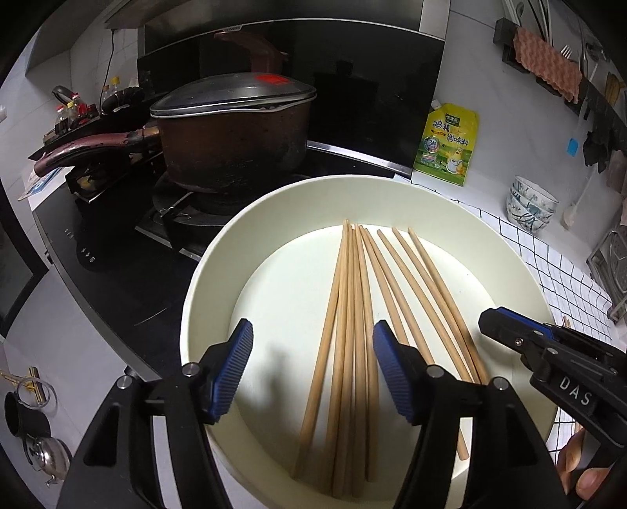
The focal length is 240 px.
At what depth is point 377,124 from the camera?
15.74 inches

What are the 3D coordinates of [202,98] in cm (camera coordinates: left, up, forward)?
(9.7, 14.2, 15.6)

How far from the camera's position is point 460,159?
0.41m

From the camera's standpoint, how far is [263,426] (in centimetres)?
12.2

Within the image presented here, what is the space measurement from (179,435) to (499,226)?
1.581ft

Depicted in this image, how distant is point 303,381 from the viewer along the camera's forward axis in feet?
0.48

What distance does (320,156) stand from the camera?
0.45 m

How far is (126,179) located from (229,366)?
50.0 centimetres

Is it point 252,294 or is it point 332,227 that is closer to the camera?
point 252,294

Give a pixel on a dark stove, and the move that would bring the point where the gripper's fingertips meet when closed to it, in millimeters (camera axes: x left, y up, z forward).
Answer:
[117, 251], offset (257, 50, 107)

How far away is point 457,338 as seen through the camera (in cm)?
17.2

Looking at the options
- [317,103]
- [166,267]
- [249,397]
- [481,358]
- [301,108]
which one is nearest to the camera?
[249,397]

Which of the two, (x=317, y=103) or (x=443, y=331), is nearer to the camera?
(x=443, y=331)

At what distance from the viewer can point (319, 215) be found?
234 millimetres

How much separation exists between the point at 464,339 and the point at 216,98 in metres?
0.29

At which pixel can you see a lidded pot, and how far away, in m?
[235, 144], 0.188 m

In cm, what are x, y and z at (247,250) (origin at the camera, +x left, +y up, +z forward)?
(5.2, 0.9, 18.6)

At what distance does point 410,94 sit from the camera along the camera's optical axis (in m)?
0.33

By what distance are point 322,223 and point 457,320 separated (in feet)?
0.53
